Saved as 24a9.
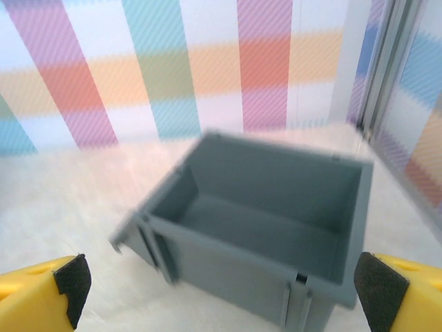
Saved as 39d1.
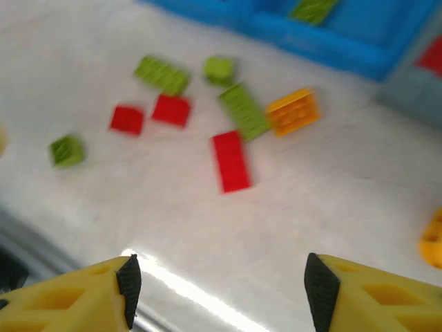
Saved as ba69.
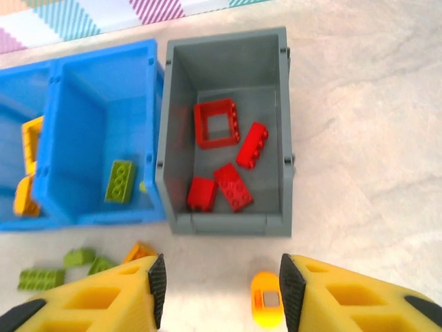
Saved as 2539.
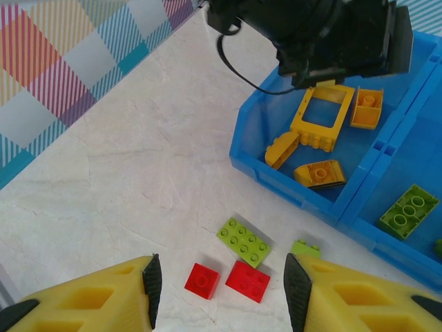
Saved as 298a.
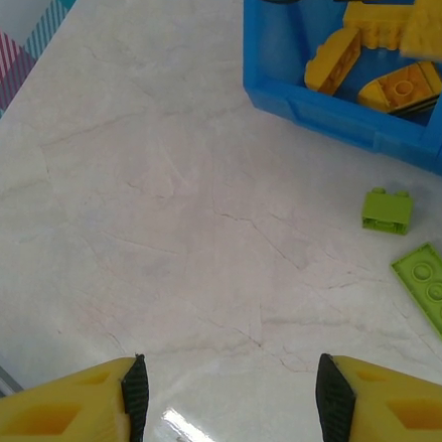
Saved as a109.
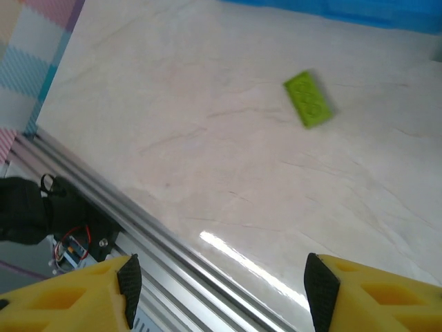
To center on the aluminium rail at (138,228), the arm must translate left.
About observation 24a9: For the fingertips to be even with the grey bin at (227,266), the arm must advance 9.9 cm.
